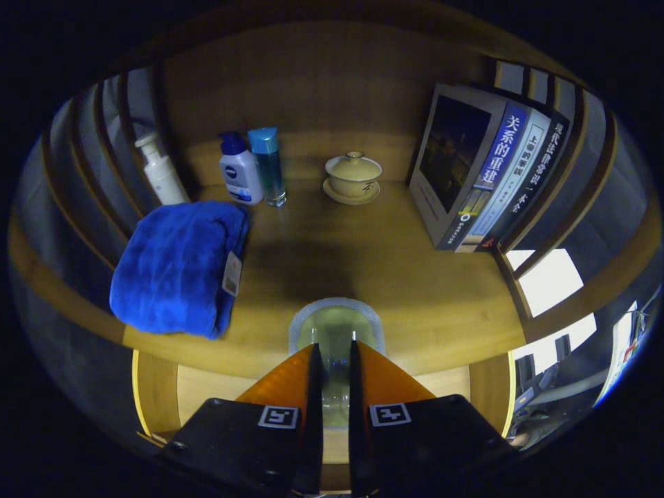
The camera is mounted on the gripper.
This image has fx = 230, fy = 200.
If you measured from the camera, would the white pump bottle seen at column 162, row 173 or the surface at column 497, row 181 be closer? the surface at column 497, row 181
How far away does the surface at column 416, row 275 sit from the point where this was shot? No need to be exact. 28 centimeters
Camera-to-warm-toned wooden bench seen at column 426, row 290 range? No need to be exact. 26 centimeters
